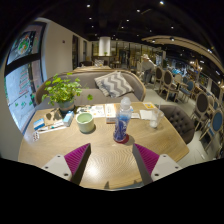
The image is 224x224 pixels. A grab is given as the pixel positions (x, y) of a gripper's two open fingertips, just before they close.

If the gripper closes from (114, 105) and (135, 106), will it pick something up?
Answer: Yes

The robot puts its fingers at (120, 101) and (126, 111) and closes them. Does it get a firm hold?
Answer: Yes

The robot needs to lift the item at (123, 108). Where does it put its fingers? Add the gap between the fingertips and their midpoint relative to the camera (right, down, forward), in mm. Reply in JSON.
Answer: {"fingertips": [[115, 104], [134, 109]], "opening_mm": 74, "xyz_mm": [46, -17, 328]}

